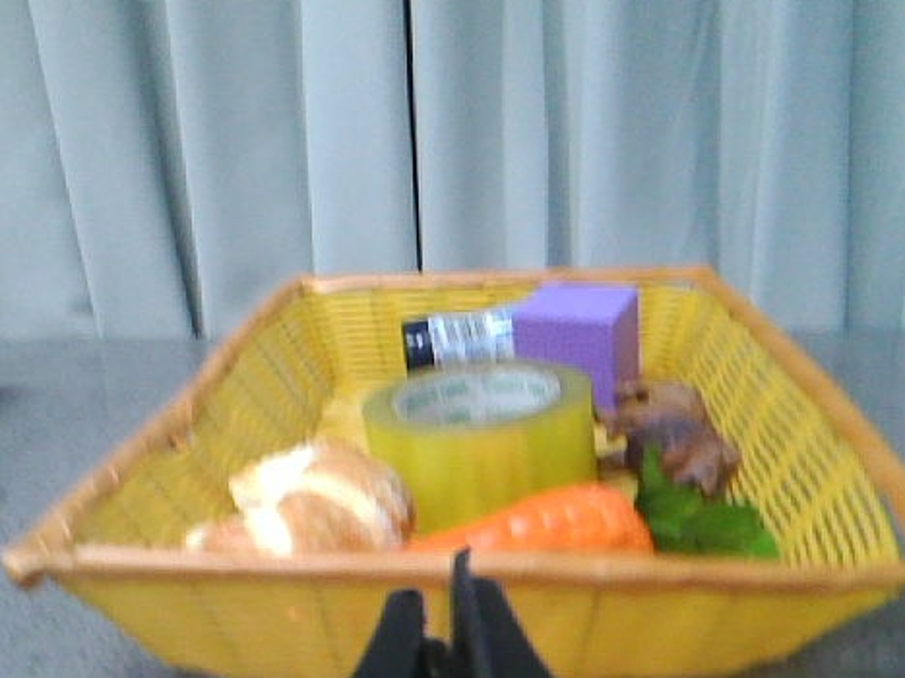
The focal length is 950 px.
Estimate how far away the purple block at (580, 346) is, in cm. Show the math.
True size ≈ 7.5 cm
Endpoints: (516, 346), (638, 346)
Size in pixels = 638 − 516 = 122 px
Distance from the camera = focal length × true size ÷ size in pixels = 950 × 7.5 ÷ 122 = 58.4 cm
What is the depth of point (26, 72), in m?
0.760
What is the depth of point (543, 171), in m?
0.749
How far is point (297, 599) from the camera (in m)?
0.291
